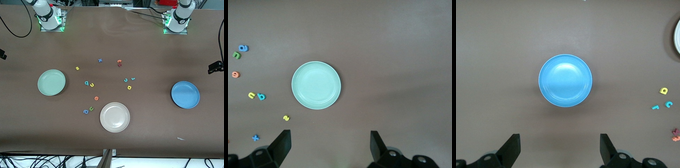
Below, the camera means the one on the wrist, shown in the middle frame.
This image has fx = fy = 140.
Edge to edge, how wide is the green plate at 316,85?
A) 81 mm
B) 127 mm
C) 200 mm
Answer: C
the depth at the green plate at 316,85?
A) 1094 mm
B) 2119 mm
C) 4105 mm
D) 565 mm
Answer: D
